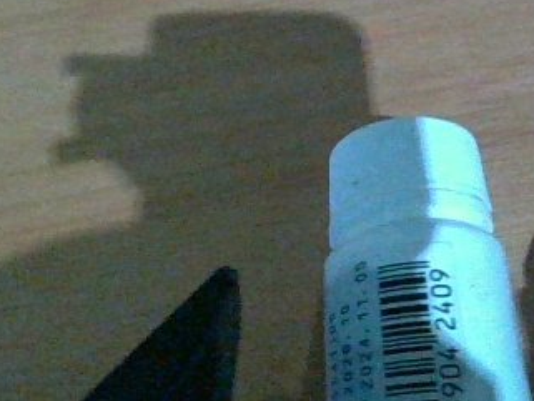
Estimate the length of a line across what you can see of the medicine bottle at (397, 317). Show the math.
Real size: about 2.8 cm
Edges: (325, 322), (514, 310)
Size in the image = sqrt((514 - 325)^2 + (322 - 310)^2) = 189 px
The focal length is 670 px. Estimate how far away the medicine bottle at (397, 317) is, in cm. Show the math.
Distance from the camera = focal length * real size / size in the image = 670 * 2.8 / 189 = 9.9 cm
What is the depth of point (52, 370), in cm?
12.1
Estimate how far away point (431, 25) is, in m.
0.16
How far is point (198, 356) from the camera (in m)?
0.08
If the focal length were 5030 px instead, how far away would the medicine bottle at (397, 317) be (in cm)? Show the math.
Distance from the camera = focal length * real size / size in the image = 5030 * 2.8 / 189 = 74.5 cm
